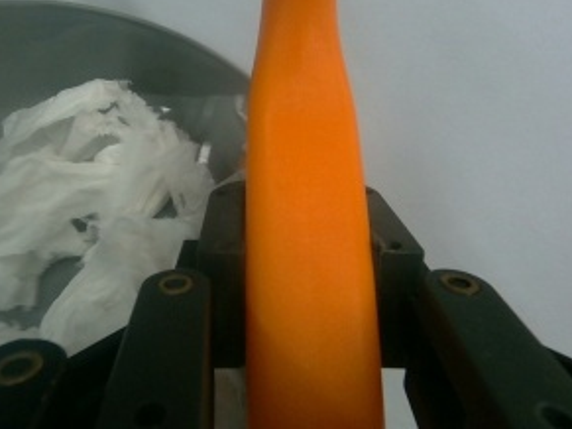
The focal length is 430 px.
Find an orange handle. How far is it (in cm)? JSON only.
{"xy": [313, 317], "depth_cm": 7.2}
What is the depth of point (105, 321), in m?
0.119
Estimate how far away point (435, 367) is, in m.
0.067
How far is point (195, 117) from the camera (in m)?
0.163
